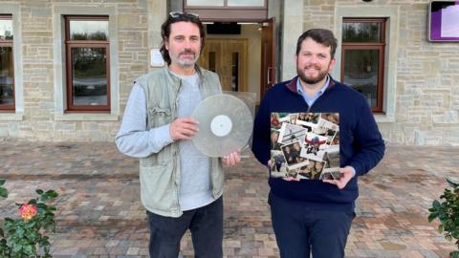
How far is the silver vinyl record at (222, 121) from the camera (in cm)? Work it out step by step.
Edges: (222, 93), (222, 157)
True span ≈ 29.2 cm
Span in pixels = 157 - 93 = 64 px
Focal length ≈ 470 px
Depth = focal length * true span / span in pixels = 470 * 29.2 / 64 = 214.4 cm
